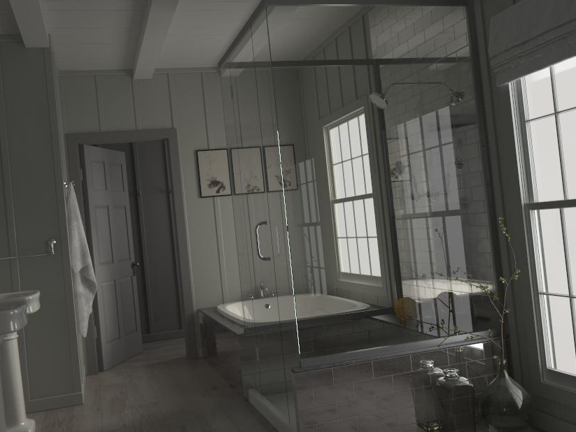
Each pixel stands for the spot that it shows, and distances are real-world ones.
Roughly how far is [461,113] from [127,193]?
3.96 metres

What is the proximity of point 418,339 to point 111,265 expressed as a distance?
3.54m

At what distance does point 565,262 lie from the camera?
3.02 metres

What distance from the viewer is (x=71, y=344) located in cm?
454

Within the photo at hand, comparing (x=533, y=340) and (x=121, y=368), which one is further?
(x=121, y=368)

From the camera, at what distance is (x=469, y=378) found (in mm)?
3377

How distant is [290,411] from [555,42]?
2.28m

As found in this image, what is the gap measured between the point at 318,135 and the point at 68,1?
2.03m

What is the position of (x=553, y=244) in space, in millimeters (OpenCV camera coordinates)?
(1301, 138, 3088)

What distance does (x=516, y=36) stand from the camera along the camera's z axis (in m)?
3.08

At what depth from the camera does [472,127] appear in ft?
11.5

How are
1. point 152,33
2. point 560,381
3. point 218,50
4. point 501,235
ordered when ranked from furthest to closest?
point 218,50 → point 152,33 → point 501,235 → point 560,381

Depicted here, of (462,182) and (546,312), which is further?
(462,182)

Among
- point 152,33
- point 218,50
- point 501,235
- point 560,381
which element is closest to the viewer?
point 560,381

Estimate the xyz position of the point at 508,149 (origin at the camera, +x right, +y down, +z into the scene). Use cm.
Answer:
(116, -35, 330)

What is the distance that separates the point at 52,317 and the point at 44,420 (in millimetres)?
732

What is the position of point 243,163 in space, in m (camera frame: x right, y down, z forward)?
(-0.28, -0.33, 3.89)

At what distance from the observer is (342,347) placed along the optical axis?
3.21 m

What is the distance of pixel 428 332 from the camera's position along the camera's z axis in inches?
125

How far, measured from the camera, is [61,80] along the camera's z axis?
18.2 feet

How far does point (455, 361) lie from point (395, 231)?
2.51 ft

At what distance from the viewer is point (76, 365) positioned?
4.55 meters

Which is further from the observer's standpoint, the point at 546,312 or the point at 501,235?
the point at 501,235
